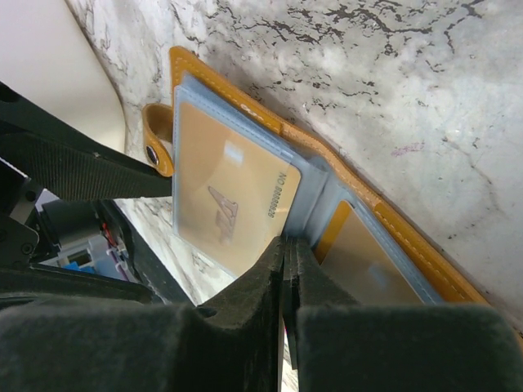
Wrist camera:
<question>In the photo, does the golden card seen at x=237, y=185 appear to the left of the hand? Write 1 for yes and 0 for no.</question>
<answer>1</answer>
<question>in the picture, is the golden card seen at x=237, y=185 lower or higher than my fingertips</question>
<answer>higher</answer>
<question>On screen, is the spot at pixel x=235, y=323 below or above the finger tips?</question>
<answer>below</answer>
